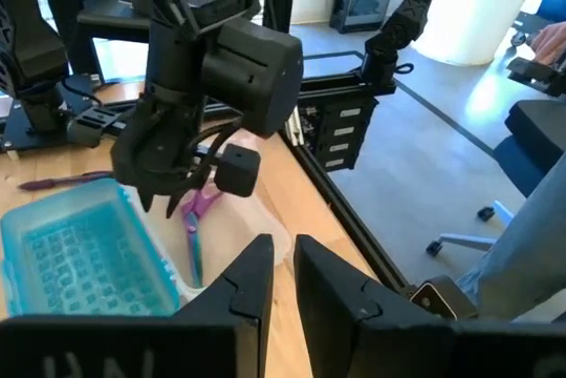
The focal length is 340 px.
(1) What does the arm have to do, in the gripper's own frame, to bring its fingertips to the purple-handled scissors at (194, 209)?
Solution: Left 87 mm, down 116 mm and forward 311 mm
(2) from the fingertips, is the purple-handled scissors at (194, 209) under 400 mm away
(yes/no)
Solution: Yes
